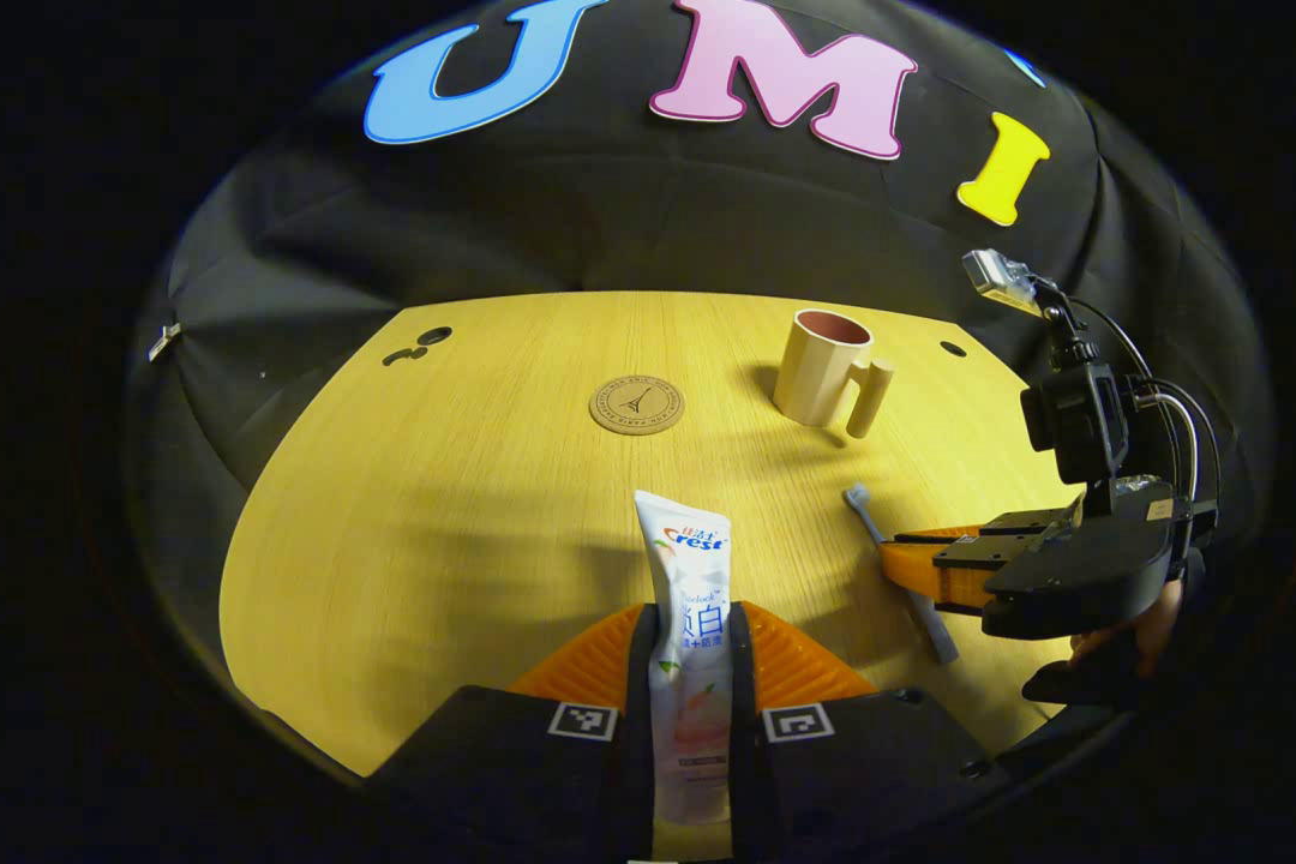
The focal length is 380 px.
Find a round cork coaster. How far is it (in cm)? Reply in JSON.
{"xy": [635, 403], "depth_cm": 35.3}
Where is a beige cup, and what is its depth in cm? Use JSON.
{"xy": [822, 373], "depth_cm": 31.6}
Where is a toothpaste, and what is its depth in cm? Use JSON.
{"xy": [683, 532], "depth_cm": 14.4}
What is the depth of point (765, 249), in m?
0.495
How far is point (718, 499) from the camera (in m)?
0.284
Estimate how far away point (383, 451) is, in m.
0.274
